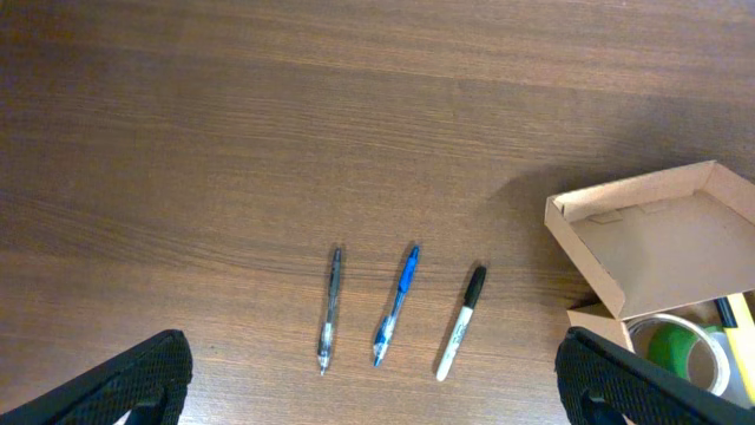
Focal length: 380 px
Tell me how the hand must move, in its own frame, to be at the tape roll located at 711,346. right 0.324 m, down 0.206 m, forward 0.204 m
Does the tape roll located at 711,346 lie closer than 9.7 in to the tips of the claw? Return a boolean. false
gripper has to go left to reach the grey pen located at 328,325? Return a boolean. true
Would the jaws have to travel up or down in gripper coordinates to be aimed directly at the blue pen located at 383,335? down
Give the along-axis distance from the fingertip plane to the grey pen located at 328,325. 0.269 m
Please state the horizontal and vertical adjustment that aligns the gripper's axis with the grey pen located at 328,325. left 0.058 m, down 0.238 m
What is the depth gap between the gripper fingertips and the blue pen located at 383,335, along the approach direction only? 0.260 m
